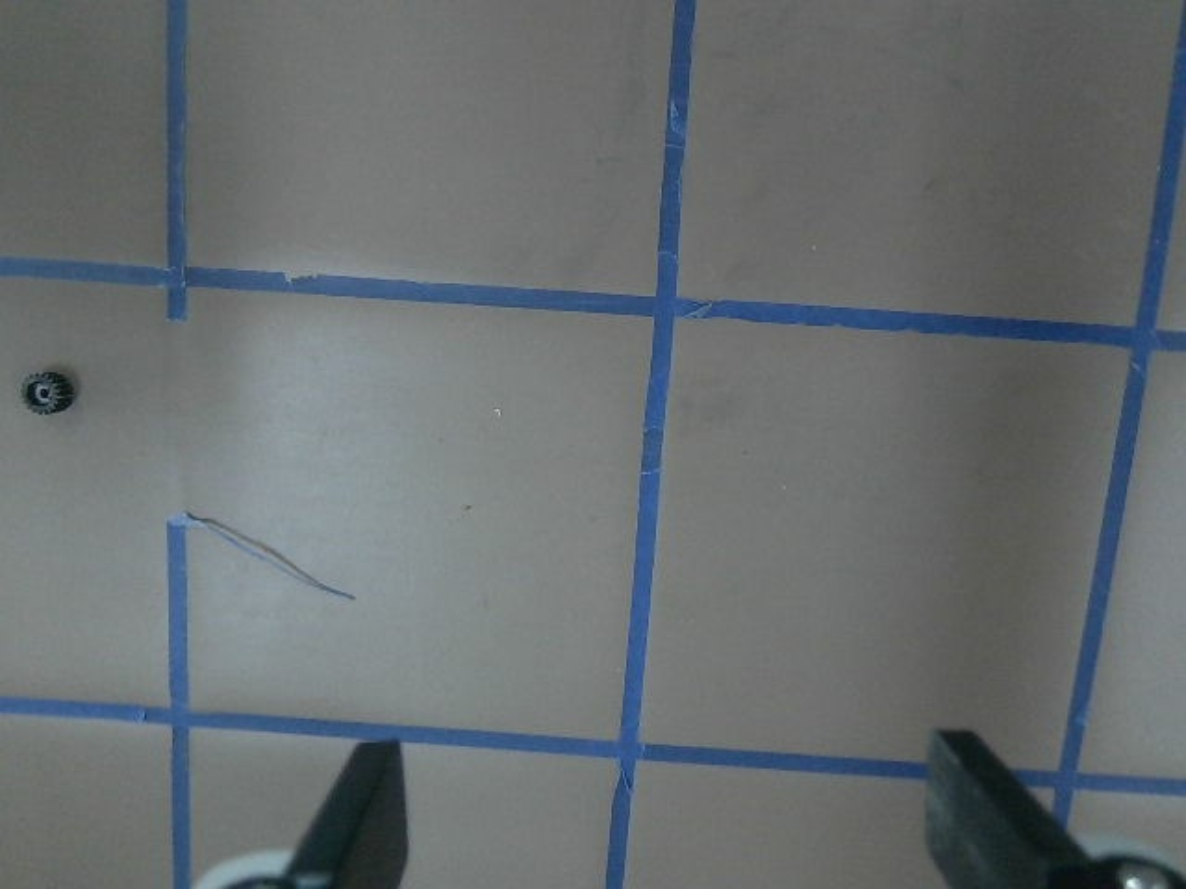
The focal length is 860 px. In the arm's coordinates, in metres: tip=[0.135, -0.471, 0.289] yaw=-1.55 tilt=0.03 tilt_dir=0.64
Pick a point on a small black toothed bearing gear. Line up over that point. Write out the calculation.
Small black toothed bearing gear: pixel (47, 393)
Spot straight below the gripper: (632, 509)
Gap right in the picture ~ -0.299 m
Gap up in the picture ~ 0.065 m
Picture right, in the arm's axes = (cos(yaw), sin(yaw)) = (cos(-1.55), sin(-1.55)) = (0.021, -1.000)
Picture up, in the arm's axes = (-sin(yaw), cos(yaw)) = (1.000, 0.021)
Move = gap right * picture right + gap up * picture up = -0.299 * (0.021, -1.000) + 0.065 * (1.000, 0.021) = (0.059, 0.300) m
Target = tip + move = (0.135, -0.471) + (0.059, 0.300) = (0.194, -0.171) m
Length of the move = sqrt(0.059**2 + 0.300**2) = 0.306 m
Already lined up (within 0.02 m)? 0.306 >= 0.02, so no
